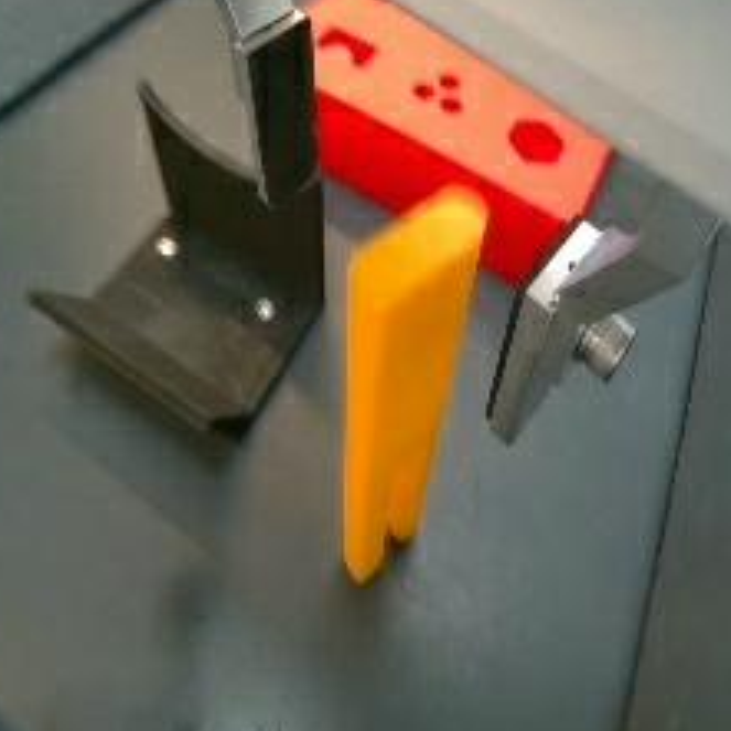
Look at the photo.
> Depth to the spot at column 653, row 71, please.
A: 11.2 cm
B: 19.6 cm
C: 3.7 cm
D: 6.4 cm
D
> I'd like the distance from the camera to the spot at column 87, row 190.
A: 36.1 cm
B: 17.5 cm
A
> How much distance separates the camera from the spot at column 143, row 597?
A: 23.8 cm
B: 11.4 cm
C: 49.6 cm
A
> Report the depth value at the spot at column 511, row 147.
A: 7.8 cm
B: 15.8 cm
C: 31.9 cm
C
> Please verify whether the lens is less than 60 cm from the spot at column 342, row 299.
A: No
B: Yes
B
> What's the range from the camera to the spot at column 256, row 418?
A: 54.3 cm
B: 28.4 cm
B
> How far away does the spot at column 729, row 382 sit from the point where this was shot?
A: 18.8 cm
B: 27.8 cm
B
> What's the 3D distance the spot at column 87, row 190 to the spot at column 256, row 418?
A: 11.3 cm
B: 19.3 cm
B
